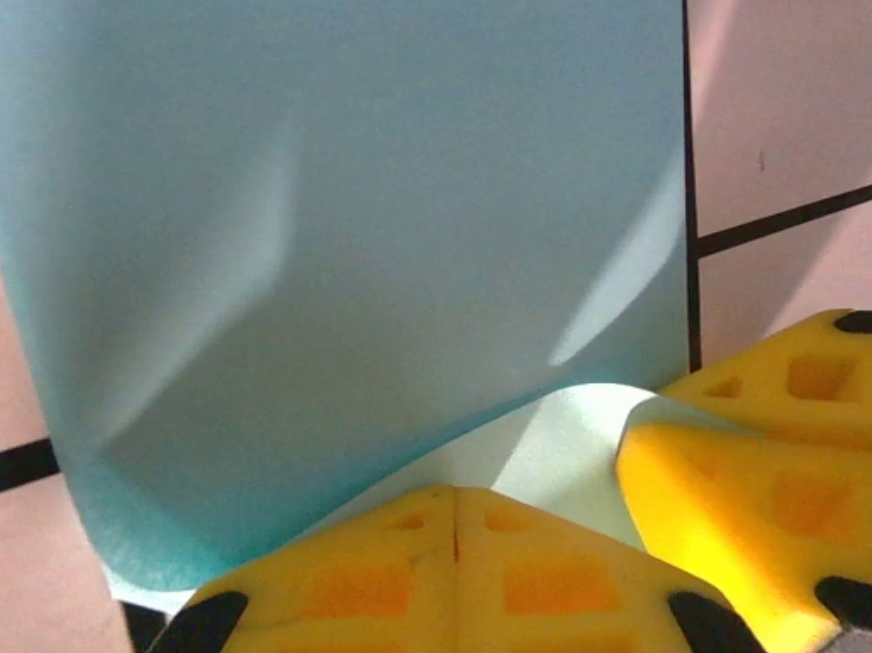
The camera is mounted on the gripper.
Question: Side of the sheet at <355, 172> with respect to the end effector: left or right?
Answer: Left

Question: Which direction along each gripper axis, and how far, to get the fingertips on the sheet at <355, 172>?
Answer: Left 0.011 m; up 0.047 m; forward 0.010 m

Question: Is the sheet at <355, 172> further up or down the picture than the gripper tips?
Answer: Up

